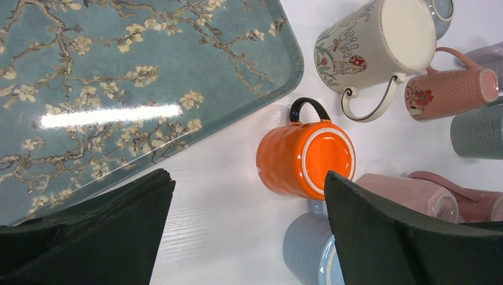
Does hugging the left side of the frame give less or more clearance from the pink mug at (448, 92) than hugging the right side?
More.
If this image loads line by line from the bottom up, which of the cream mug at (376, 47) or the pink mug at (448, 92) appears on screen first?
The pink mug.
To tow the orange mug at (304, 149) farther from the pink mug at (448, 92), which way should the robot drag it, left or right?
Left.
If the items were listed from top to bottom as they appear in the image, would the orange mug at (304, 149) come after the cream mug at (376, 47)?
Yes.
